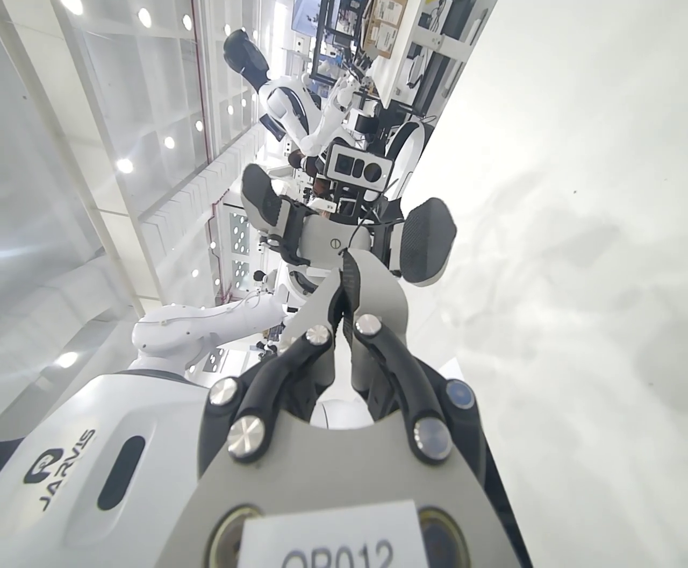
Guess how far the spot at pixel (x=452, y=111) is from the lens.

About 0.41 metres.

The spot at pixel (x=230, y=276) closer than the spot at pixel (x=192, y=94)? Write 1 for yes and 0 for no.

0

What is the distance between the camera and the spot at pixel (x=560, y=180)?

Maybe 0.21 metres.

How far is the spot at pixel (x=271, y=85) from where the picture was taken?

The depth is 1.38 metres.

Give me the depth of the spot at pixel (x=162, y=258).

It's roughly 4.30 metres from the lens.

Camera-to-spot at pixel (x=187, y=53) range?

About 4.01 metres.

